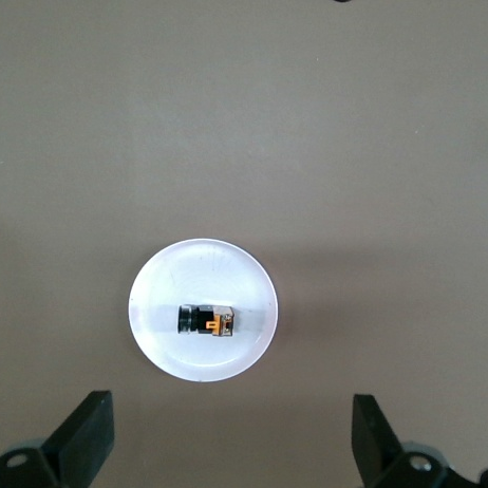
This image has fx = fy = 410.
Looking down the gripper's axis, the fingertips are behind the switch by 32.6 centimetres.
